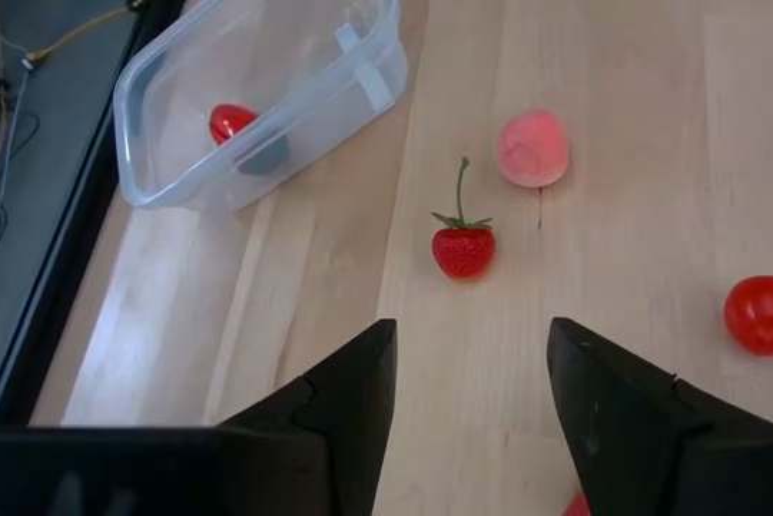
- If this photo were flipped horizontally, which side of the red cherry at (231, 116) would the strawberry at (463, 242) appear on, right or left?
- Left.
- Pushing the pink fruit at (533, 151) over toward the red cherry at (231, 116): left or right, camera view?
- Left.
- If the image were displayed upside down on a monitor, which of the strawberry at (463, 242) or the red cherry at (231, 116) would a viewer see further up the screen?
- The strawberry.
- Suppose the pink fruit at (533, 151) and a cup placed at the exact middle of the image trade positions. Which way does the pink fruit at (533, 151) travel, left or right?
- Left.
